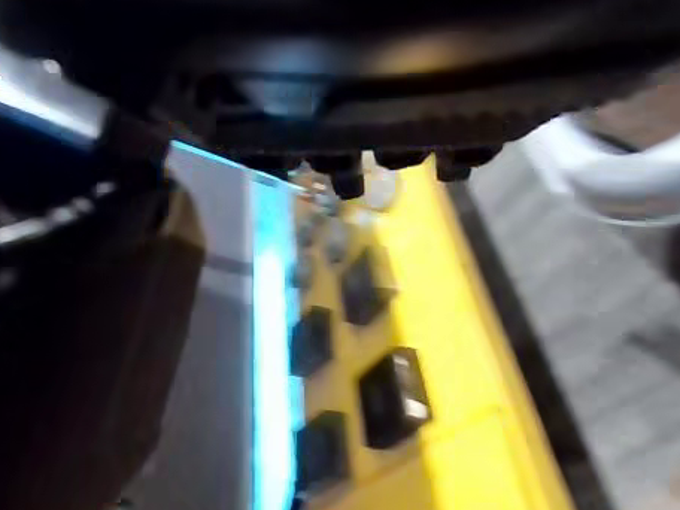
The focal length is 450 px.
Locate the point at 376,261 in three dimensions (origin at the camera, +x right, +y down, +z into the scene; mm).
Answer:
(66, 15, 839)

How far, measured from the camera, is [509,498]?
21.10 inches

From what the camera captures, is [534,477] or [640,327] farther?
[640,327]

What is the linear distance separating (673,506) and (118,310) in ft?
2.493

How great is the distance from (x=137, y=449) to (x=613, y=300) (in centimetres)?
78.8

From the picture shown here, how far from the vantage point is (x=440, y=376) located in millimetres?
657

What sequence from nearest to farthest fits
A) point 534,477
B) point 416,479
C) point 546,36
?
1. point 546,36
2. point 534,477
3. point 416,479

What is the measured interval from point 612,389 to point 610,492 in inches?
5.47

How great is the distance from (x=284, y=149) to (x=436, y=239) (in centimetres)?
69.0

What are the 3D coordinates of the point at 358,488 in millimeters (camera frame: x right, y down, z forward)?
(28, 372, 726)

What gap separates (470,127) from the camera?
0.063 metres

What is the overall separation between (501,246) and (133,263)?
91.5cm

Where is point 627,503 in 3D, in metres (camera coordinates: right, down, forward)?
(0.386, 0.335, 0.629)

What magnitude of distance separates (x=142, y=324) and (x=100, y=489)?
24mm

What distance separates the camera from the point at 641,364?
0.662 meters

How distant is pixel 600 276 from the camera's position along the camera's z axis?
743mm

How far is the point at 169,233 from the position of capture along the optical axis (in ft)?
0.217

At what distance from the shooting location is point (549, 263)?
2.687 feet

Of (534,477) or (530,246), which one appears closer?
(534,477)

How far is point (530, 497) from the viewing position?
52.5 centimetres

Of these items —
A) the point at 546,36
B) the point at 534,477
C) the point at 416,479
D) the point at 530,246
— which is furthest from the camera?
the point at 530,246

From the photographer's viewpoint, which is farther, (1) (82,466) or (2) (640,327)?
(2) (640,327)

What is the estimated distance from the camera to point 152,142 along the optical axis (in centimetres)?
6.0
